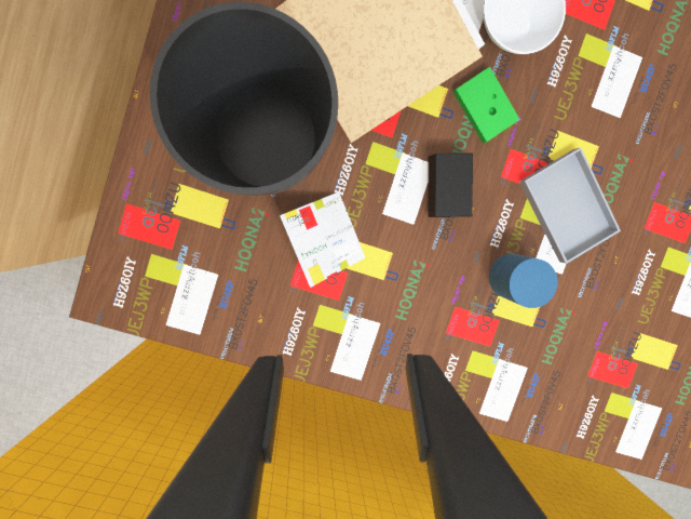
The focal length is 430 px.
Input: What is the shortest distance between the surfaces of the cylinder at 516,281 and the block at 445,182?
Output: About 6.6 cm.
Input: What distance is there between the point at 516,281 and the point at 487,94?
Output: About 20.7 cm.
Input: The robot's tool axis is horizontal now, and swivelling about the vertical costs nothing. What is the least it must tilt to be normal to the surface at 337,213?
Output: About 57°.
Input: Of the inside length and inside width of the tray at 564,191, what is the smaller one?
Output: About 7.0 cm.
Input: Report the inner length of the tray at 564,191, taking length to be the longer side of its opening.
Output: About 10.5 cm.
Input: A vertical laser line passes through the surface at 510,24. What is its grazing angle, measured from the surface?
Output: About 90°.
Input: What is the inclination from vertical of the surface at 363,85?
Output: About 75°.
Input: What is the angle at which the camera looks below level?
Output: About 82°.
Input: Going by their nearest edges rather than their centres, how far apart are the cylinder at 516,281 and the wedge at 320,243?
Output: About 15.0 cm.
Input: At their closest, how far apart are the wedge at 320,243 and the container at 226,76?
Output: About 2.2 cm.
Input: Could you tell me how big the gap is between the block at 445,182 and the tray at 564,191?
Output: About 6.6 cm.
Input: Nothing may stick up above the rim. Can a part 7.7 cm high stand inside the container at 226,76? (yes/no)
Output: Yes.
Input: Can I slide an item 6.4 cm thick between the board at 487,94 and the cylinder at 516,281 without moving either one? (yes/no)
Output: Yes.
